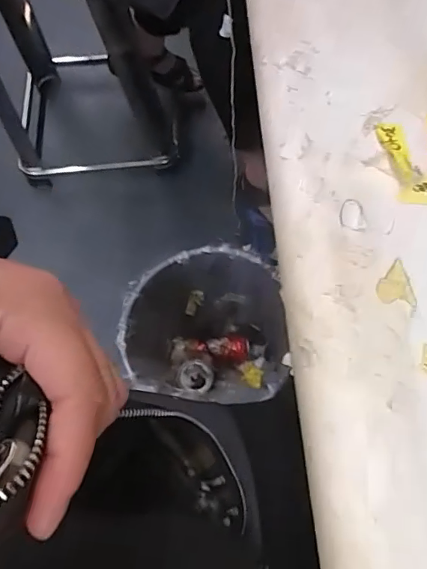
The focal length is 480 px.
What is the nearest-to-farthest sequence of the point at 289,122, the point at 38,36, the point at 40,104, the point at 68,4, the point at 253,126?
the point at 289,122 → the point at 253,126 → the point at 68,4 → the point at 38,36 → the point at 40,104

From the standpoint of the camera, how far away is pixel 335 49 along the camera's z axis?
0.276 meters

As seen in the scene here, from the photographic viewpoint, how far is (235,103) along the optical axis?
72.4 centimetres

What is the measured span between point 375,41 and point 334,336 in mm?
187

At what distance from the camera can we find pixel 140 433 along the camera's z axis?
11.70 inches

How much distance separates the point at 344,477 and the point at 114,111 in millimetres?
1423

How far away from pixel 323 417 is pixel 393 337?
0.047 metres

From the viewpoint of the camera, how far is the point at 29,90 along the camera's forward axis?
1.369 meters

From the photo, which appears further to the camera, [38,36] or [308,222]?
[38,36]

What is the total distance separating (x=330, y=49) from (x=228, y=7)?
39.8 centimetres

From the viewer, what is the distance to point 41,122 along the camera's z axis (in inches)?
58.23

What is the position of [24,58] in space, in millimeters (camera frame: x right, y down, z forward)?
(-481, -592, 1308)

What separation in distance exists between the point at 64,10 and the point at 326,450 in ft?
3.933

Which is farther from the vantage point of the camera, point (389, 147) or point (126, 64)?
point (126, 64)

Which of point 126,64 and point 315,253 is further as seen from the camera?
point 126,64

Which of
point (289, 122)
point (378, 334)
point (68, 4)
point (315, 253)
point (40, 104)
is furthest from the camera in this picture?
point (40, 104)

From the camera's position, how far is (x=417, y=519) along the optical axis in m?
0.172

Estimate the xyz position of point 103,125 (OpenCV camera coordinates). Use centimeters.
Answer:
(-31.4, -47.5, 147.0)

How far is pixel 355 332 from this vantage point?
0.206 m

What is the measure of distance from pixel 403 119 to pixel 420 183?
0.044m

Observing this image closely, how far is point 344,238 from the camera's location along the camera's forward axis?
0.752 feet

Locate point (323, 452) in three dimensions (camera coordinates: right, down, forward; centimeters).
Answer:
(4.5, 6.7, 18.9)

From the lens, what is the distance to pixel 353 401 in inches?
7.65
